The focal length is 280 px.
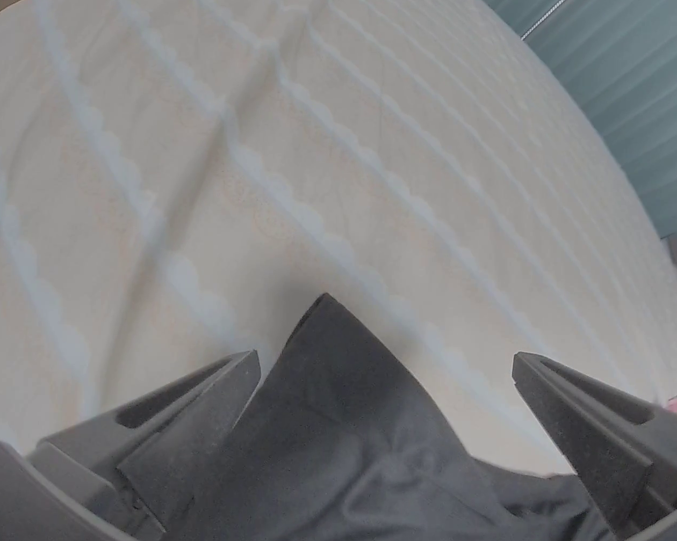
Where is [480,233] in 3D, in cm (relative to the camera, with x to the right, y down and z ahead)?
(12.5, -3.1, 22.5)

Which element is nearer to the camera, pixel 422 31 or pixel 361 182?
pixel 361 182

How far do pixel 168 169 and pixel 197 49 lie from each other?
11.6 cm

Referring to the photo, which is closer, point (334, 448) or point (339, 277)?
point (334, 448)

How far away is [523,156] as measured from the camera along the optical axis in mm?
302

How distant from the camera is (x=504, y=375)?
19.3 centimetres

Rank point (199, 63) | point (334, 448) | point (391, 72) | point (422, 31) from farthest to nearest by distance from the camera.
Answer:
point (422, 31)
point (391, 72)
point (199, 63)
point (334, 448)

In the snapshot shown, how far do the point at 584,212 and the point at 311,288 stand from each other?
466mm

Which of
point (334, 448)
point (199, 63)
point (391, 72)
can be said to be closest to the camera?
point (334, 448)

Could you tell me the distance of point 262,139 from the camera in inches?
6.81

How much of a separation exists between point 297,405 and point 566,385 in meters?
0.115

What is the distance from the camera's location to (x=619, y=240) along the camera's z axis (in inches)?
15.48

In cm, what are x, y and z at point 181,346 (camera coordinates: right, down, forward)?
(-7.7, 3.9, 13.1)

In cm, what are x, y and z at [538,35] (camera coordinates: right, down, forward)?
(79.9, -94.8, 68.9)

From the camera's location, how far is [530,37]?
71.7 centimetres

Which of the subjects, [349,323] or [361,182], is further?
[361,182]

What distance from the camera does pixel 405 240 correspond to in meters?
0.193

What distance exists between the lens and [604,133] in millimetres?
785

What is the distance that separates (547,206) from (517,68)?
411mm

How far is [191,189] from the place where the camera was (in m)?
0.149

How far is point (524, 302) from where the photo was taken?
0.736ft

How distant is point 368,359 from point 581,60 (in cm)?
139.1

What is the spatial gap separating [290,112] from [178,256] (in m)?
0.128
